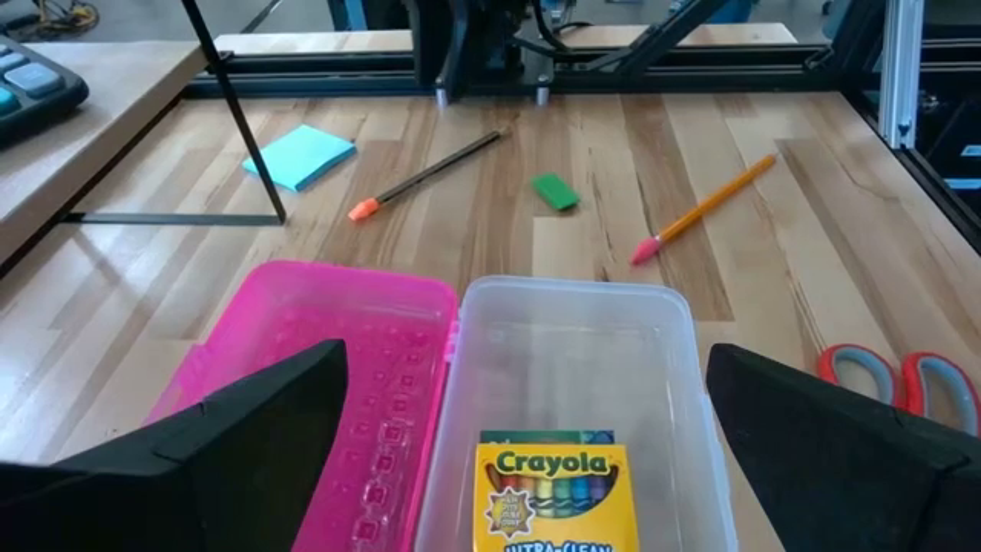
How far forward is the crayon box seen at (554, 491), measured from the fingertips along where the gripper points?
76 mm

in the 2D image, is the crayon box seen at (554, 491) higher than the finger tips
No

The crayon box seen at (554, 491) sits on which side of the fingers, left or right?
Right

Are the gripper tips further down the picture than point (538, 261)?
Yes

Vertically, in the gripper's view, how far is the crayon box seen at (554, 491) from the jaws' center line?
105 mm down

